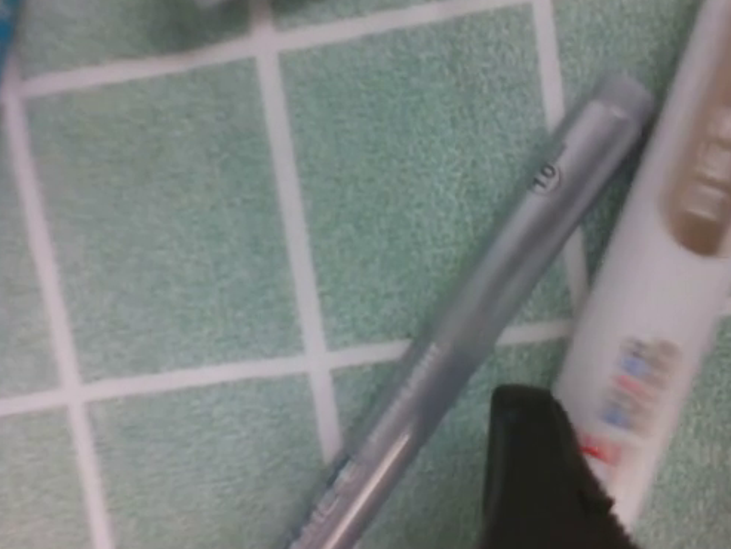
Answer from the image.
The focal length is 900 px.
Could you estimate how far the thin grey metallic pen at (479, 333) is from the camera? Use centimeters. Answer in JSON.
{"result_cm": 11.9}
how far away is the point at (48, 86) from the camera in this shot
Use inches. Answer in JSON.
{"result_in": 5.0}
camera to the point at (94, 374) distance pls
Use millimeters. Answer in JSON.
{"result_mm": 128}
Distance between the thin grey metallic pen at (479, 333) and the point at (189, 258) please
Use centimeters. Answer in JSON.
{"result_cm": 4.1}
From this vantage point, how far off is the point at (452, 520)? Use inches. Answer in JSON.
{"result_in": 5.0}
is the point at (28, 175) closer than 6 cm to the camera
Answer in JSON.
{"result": false}
